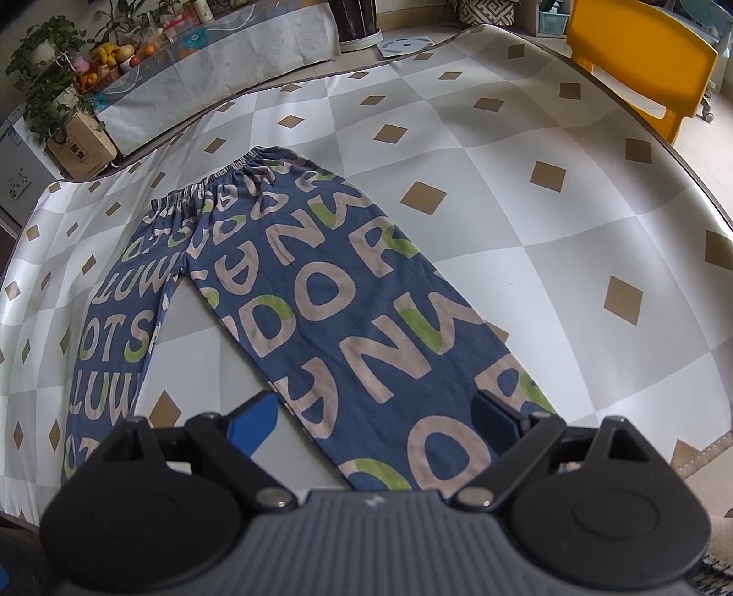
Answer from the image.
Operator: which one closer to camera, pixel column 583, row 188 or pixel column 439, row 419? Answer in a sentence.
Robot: Between pixel column 583, row 188 and pixel column 439, row 419, the one that comes first in depth is pixel column 439, row 419.
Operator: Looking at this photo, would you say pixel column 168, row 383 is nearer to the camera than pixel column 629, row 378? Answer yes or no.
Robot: no
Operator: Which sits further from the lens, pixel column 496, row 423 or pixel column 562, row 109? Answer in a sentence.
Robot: Ranking pixel column 562, row 109 and pixel column 496, row 423 by depth, the farther comes out as pixel column 562, row 109.
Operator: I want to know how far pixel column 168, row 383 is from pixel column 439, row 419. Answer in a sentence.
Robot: Pixel column 168, row 383 and pixel column 439, row 419 sit about 0.30 m from each other.
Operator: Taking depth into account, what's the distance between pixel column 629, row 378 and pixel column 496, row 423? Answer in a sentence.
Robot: The straight-line distance between pixel column 629, row 378 and pixel column 496, row 423 is 0.24 m.
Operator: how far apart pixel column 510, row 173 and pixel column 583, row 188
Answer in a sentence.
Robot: A string stretched from pixel column 510, row 173 to pixel column 583, row 188 would measure 0.10 m.
